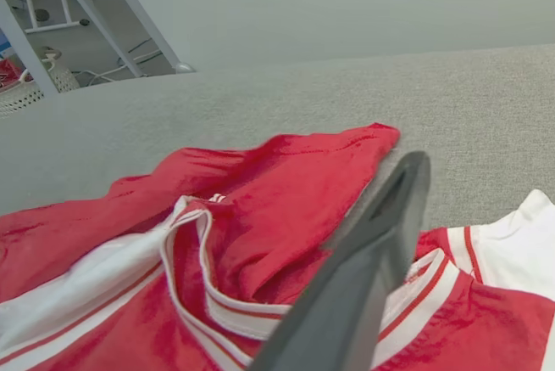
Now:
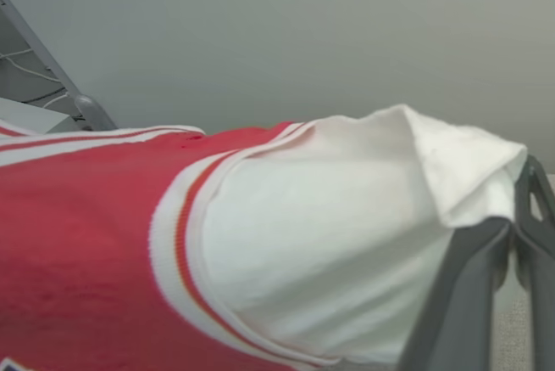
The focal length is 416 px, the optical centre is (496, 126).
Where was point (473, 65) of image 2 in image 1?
out of view
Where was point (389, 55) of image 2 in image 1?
out of view
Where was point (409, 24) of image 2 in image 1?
out of view
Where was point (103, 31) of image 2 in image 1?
out of view
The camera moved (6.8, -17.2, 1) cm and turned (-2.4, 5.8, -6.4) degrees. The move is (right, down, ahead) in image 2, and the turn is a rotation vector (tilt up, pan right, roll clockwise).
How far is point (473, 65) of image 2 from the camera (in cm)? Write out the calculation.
In image 1: out of view, so can't triangulate
Depth ≈ 59.0 cm
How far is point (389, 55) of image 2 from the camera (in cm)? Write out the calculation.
In image 1: out of view, so can't triangulate
Depth ≈ 59.5 cm
